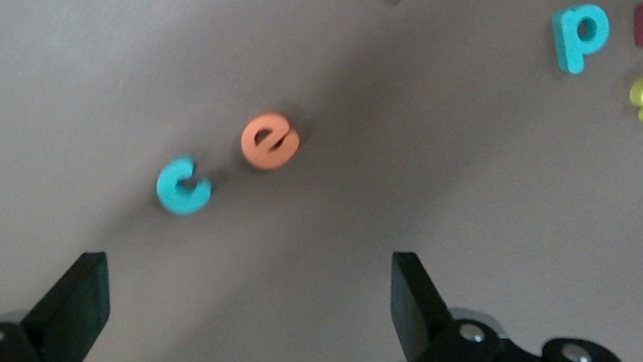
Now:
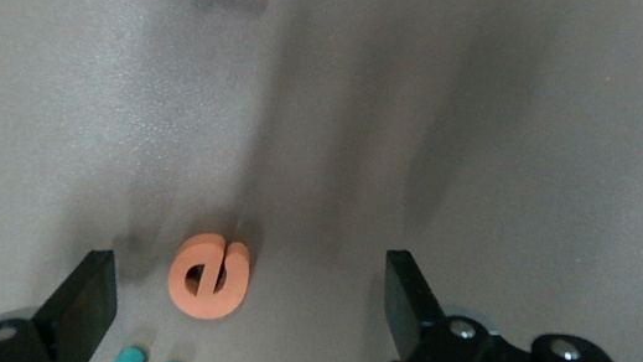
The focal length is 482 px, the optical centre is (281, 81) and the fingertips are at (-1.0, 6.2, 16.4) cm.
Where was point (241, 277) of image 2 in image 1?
[289, 151]
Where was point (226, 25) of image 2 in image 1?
out of view
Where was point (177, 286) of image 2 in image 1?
[248, 135]
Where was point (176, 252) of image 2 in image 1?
[259, 115]
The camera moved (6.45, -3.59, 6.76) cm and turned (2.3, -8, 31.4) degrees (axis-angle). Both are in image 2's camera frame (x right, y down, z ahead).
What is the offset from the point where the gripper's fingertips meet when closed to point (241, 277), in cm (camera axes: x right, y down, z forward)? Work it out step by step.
Match in image 1: (289, 151)
Lens distortion: small
Corrected for the turn = (289, 151) rotated by (-2.3, 8, -31.4) degrees = (395, 138)
Shift in x = 395 - 241 = 154 px
Pixels from centre = 395 - 281 = 114 px
Depth = (focal length × move right - pixels from centre × move ahead) / shift = (482 × 6.45 - 114 × 6.76) / 154 = (3108.9 - 770.64) / 154 = 2338.26 / 154 = 15.2 cm
Right of the camera = (x - centre x) × depth / focal length = (241 - 281) × 15.2 / 482 = -1.3 cm
Down from the camera = (y - centre y) × depth / focal length = (277 - 81) × 15.2 / 482 = 6.2 cm
From the fingertips = (right, down, depth) - fingertips = (-1.3, 6.2, 15.2) - (-1.0, 6.2, 16.4) = (-0.3, 0.0, -1.2) cm
Between the fingers? yes
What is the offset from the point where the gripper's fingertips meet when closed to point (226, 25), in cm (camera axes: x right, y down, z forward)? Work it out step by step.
Match in image 1: out of view, so can't triangulate
Depth ≈ 15.1 cm
Right of the camera = (x - centre x) × depth / focal length = (226 - 281) × 15.1 / 482 = -1.7 cm
Down from the camera = (y - centre y) × depth / focal length = (25 - 81) × 15.1 / 482 = -1.8 cm
From the fingertips = (right, down, depth) - fingertips = (-1.7, -1.8, 15.1) - (-1.0, 6.2, 16.4) = (-0.7, -8.0, -1.3) cm
Between the fingers? no
